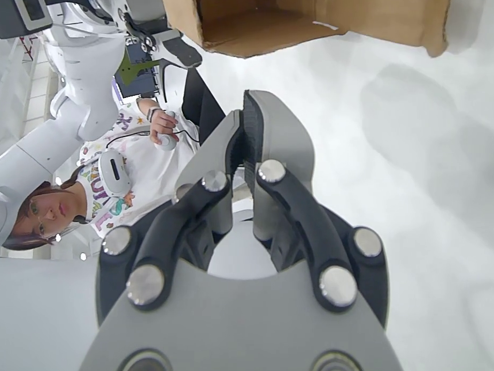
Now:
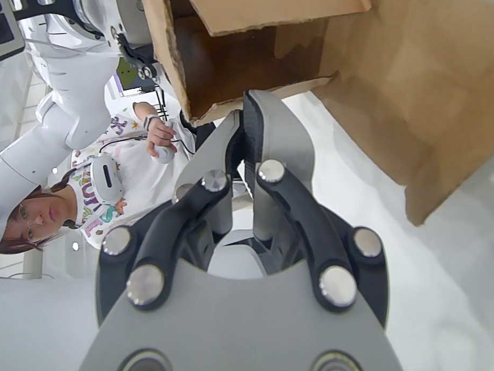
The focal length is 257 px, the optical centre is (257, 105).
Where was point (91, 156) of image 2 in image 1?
[98, 152]
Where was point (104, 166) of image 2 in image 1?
[111, 160]
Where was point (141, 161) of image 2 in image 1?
[146, 155]
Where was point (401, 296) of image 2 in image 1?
[406, 188]
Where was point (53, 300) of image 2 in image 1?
[69, 276]
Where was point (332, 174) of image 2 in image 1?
[333, 93]
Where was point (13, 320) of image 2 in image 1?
[31, 295]
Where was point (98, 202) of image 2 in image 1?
[107, 196]
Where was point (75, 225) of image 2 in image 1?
[85, 220]
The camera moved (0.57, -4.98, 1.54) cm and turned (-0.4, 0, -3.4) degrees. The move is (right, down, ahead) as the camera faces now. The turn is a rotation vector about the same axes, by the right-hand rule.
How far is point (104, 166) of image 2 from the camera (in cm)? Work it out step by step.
Same point in image 1: (111, 160)
Lens distortion: small
Corrected for the turn = (111, 160) rotated by (0.4, 0, 3.4) degrees = (108, 149)
Parallax in y = 149 - 166 = -17 px
Pixels from centre = 149 - 105 = 44 px
Depth = (focal length * move down - pixels from centre * move ahead) / parallax = (257 * (-4.98) - 44 * 1.54) / (-17) = (-1279.86 - 67.76) / (-17) = -1347.62 / (-17) = 79.3 cm
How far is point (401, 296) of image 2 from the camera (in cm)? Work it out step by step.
Same point in image 1: (406, 188)
Lens distortion: too large to triangulate
Depth by eye ~ 12.6 cm
